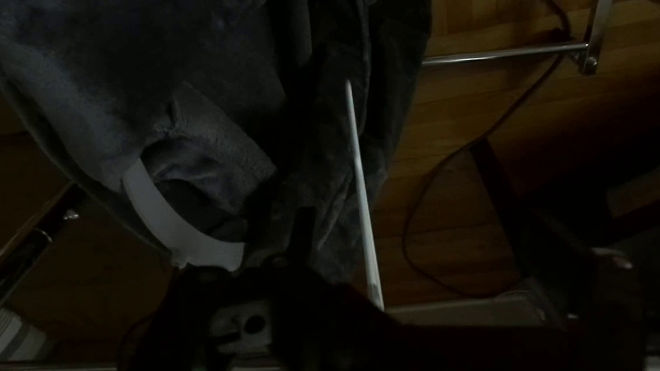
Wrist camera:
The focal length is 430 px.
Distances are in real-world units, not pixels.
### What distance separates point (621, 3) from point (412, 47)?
Approximately 18.3 inches.

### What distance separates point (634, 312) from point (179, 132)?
Approximately 10.9 inches.

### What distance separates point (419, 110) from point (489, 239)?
Approximately 20.0 inches.

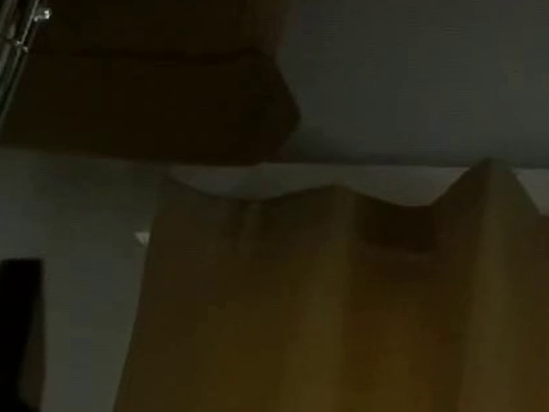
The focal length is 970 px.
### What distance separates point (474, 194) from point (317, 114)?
Approximately 14.5 inches.

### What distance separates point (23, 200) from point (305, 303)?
Approximately 27.2 inches.

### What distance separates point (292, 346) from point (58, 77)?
Approximately 21.1 inches.

